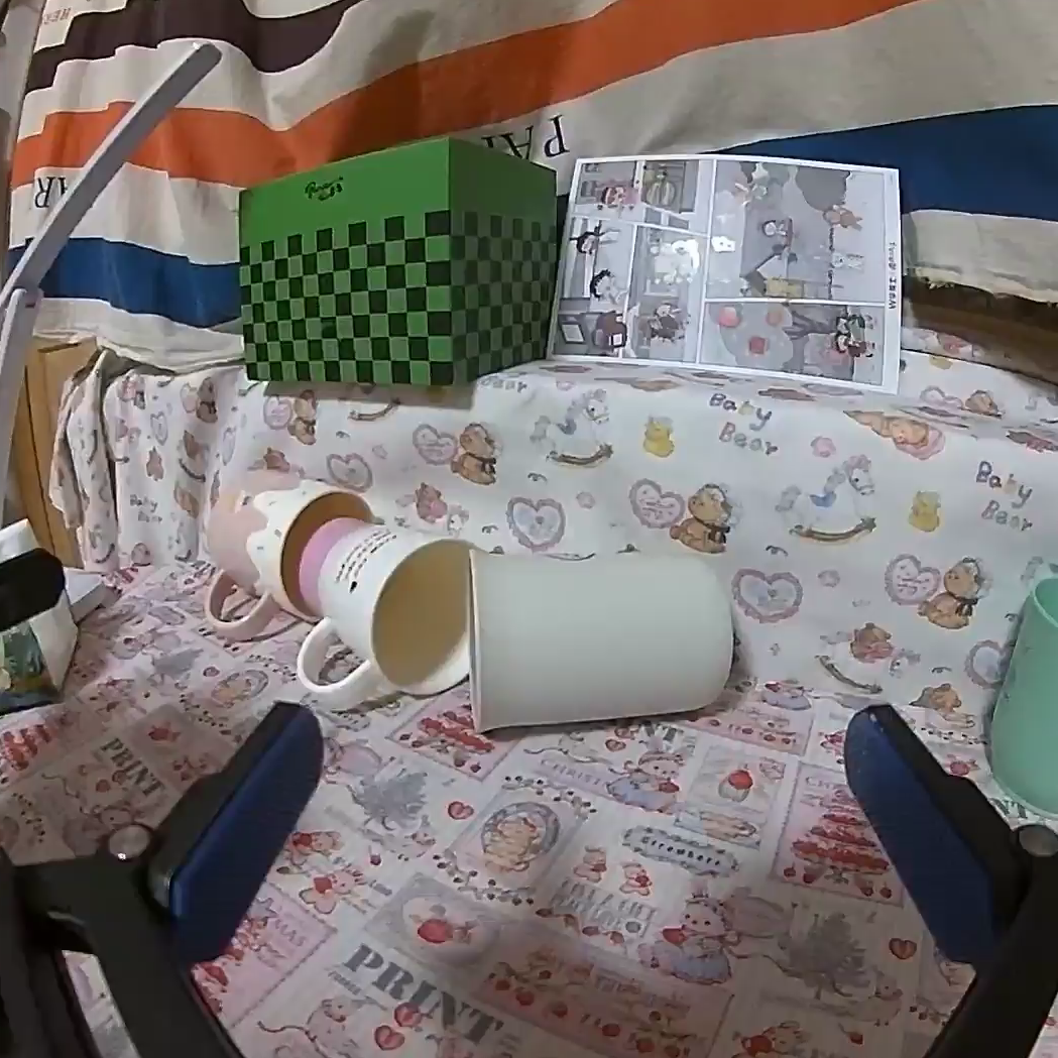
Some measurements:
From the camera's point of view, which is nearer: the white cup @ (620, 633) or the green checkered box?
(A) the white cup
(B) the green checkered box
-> A
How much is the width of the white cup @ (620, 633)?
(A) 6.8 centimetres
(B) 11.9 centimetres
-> A
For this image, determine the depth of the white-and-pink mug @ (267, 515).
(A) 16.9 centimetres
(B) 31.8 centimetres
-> B
